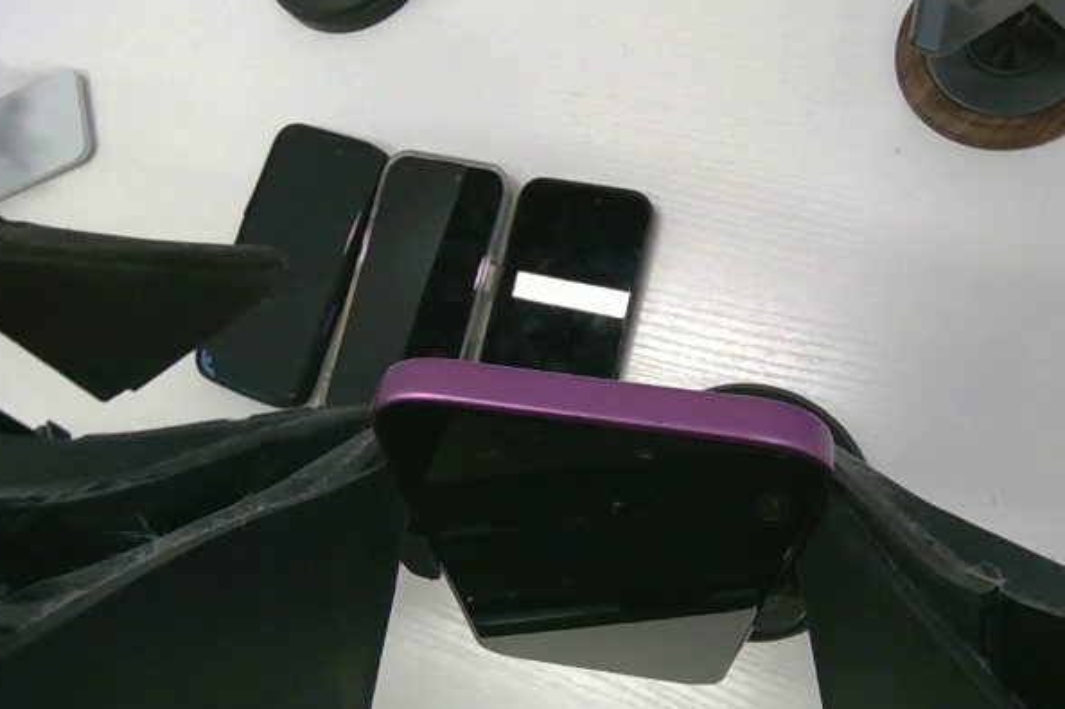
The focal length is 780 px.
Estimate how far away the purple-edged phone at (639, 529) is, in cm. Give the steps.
Real size: about 6.7 cm
Endpoints: (407, 500), (795, 549)
Size in pixels = sqrt((795 - 407)^2 + (549 - 500)^2) = 391 px
Depth = focal length * real size / size in pixels = 780 * 6.7 / 391 = 13.4 cm
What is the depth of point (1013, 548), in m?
0.090
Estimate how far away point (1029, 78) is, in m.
0.334
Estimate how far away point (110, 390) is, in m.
0.261
